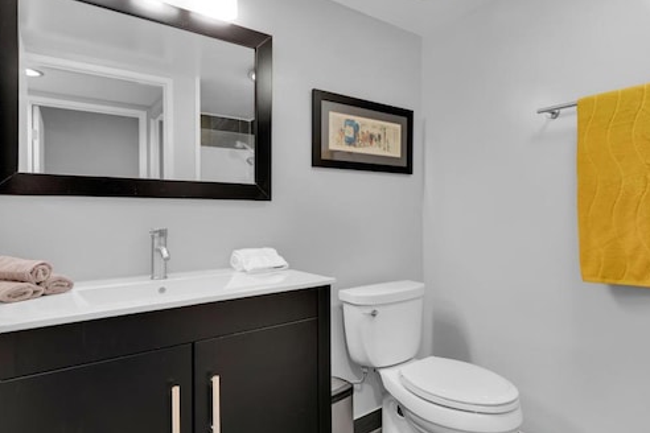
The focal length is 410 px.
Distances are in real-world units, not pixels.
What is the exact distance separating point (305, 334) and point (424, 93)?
5.33ft

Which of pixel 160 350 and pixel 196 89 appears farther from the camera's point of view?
pixel 196 89

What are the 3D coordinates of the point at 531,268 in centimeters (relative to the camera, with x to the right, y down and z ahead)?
(96, 24, 182)

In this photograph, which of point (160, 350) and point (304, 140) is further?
point (304, 140)

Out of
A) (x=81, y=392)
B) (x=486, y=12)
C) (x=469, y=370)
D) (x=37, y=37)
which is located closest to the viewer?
(x=81, y=392)

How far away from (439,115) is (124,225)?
168 centimetres

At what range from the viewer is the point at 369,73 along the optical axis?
2136 mm

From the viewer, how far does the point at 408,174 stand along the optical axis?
2.31 meters

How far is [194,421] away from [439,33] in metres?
2.20

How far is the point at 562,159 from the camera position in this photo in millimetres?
1698

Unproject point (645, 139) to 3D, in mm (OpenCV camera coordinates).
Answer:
(1135, -273, 1368)

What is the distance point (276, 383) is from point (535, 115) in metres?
1.58

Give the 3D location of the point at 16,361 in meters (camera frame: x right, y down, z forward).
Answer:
(-0.70, 0.33, 0.96)

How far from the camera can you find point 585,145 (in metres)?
1.52

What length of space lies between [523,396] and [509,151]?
1178mm

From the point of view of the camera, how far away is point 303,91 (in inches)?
75.0

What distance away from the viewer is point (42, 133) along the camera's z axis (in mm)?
1380

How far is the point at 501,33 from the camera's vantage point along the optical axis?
1956 millimetres

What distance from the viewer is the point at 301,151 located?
1.90 metres

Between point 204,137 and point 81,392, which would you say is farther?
point 204,137

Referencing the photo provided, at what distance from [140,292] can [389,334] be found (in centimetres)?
105

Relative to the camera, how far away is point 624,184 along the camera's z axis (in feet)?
4.66

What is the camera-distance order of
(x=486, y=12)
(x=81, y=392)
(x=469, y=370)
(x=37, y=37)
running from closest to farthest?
(x=81, y=392) → (x=37, y=37) → (x=469, y=370) → (x=486, y=12)
